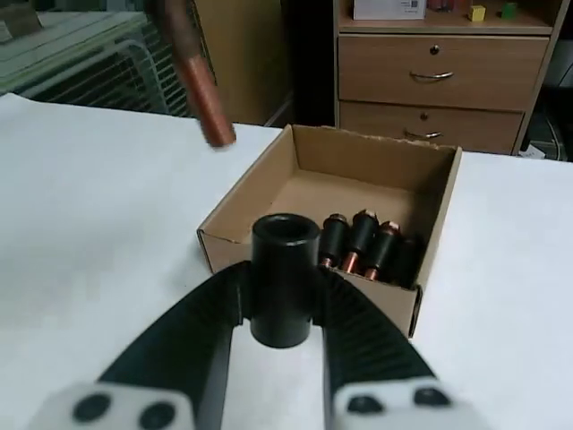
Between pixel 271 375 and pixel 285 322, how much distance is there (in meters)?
0.13

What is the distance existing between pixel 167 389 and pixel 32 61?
981 mm

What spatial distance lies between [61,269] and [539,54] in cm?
123.9

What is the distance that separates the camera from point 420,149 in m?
0.35

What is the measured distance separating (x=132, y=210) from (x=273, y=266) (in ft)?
0.95

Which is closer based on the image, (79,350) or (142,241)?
(79,350)

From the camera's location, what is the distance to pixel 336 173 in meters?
0.40

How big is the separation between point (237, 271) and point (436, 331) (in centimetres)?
17.4

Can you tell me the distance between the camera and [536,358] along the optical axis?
0.776ft

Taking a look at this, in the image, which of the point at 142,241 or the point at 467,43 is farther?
the point at 467,43

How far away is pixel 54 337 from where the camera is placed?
0.27 m

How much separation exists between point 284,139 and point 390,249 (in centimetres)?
15.9

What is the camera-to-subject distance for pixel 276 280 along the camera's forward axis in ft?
0.40

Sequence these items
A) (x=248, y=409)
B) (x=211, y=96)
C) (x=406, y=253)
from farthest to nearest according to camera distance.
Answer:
(x=406, y=253) → (x=248, y=409) → (x=211, y=96)

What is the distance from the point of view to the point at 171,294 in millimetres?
292

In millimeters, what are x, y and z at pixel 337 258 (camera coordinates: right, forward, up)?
(31, 296, -32)

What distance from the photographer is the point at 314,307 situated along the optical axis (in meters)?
0.13

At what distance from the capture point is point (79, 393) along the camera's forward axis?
0.250 feet

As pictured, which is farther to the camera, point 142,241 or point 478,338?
point 142,241

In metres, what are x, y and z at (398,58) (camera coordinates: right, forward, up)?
(0.305, 1.184, 0.458)

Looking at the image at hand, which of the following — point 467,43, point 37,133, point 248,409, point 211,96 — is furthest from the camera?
point 467,43

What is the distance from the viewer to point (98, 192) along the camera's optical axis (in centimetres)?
39.8

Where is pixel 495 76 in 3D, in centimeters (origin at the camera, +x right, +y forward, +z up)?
(56.9, 114.7, 39.2)
